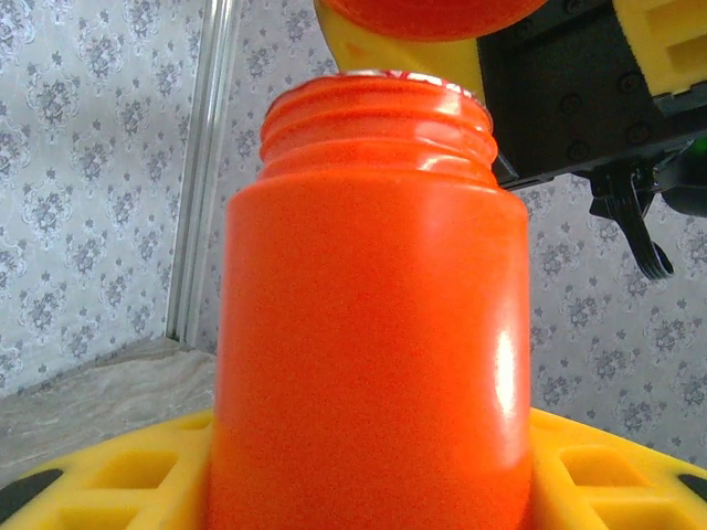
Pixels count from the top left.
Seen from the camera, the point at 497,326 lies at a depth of 6 centimetres.
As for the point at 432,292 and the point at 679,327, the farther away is the point at 679,327.
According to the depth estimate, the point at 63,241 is 55 centimetres from the camera.
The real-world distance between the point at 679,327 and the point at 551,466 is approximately 67 centimetres.
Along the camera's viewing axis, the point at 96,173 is 58 centimetres out.
